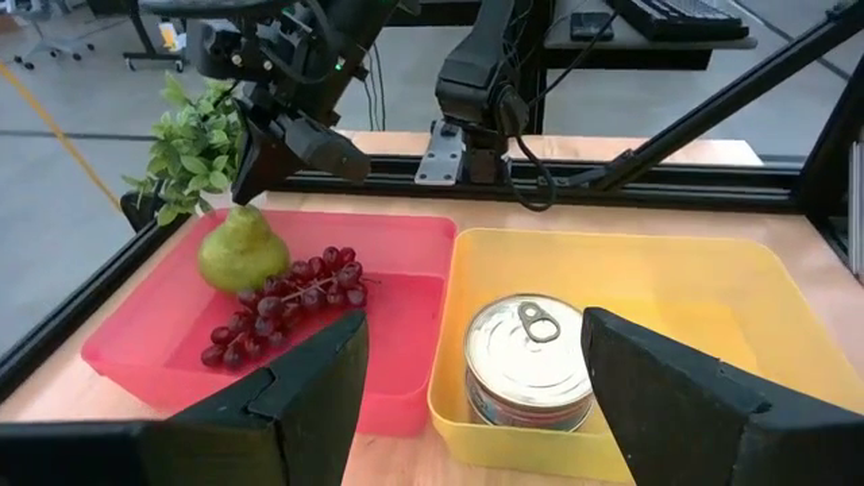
Say whether the arm needs to shift left or right to align with the tin can @ 527,373.

Right, judging by the image.

Say whether the arm needs to shift left or right to align with the pear @ 240,251.

Left, judging by the image.

The tin can @ 527,373 relative to the end effector axis, up/down, as seen from the wrist camera? No need to be exact.

Should be 4 inches down.

tcp to the pear @ 240,251 along the approach axis, how far
No need to be exact.

I'd say 10 inches.

How far does the TCP still need to travel forward to reach the level of the tin can @ 527,373? No need to be exact.

Looks like 5 inches.

